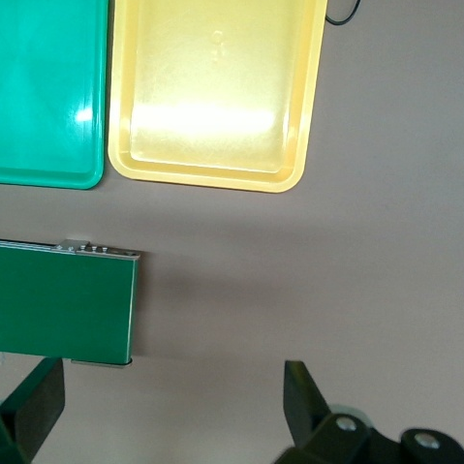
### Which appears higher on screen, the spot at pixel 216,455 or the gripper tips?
the gripper tips

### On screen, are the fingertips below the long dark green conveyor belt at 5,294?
yes

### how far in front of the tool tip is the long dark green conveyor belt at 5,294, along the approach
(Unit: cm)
32.9

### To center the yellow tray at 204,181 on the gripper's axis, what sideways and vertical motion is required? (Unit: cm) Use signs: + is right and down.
(1.8, -8.9)

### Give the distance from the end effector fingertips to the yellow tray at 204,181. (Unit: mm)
376

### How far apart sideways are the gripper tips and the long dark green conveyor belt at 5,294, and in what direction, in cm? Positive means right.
-24.8

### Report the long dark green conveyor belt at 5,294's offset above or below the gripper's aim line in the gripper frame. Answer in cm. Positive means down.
6.1

